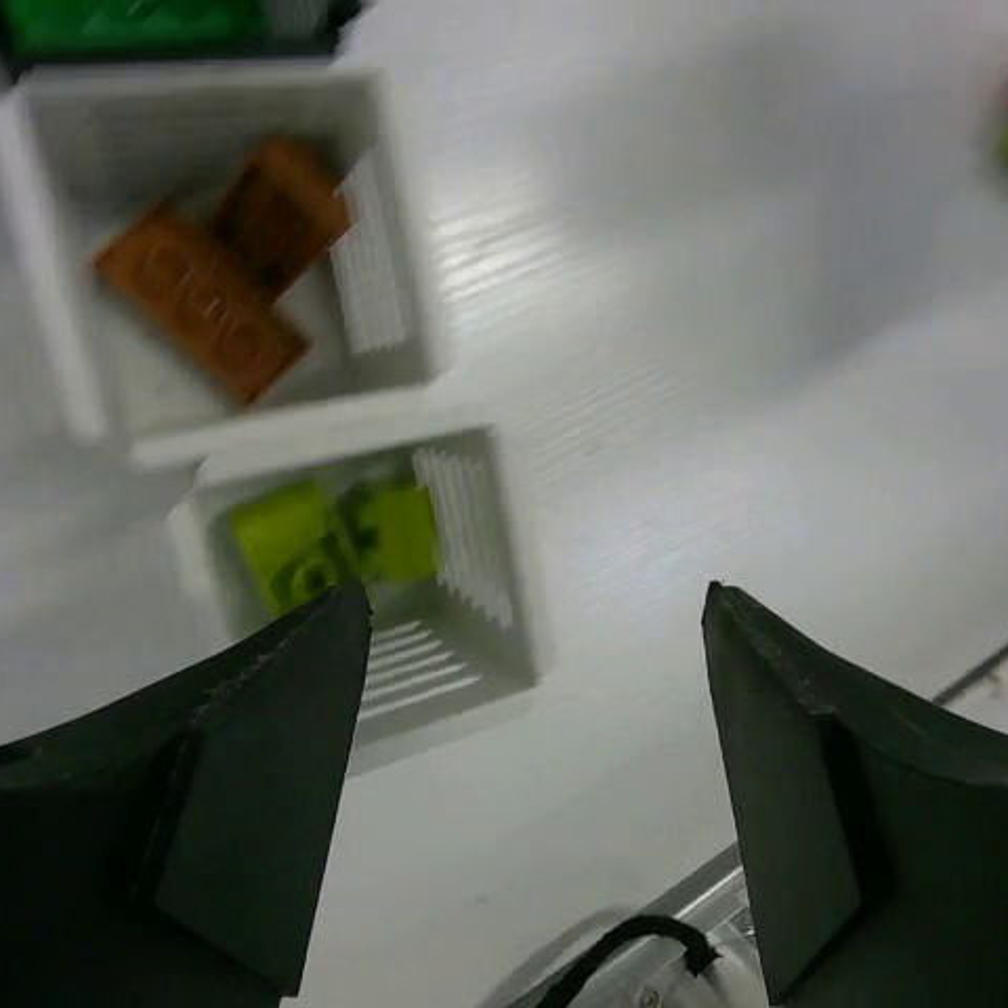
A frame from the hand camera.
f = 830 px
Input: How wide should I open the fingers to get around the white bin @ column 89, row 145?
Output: approx. 8.4 cm
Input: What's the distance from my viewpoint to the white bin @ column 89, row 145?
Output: approx. 19.6 cm
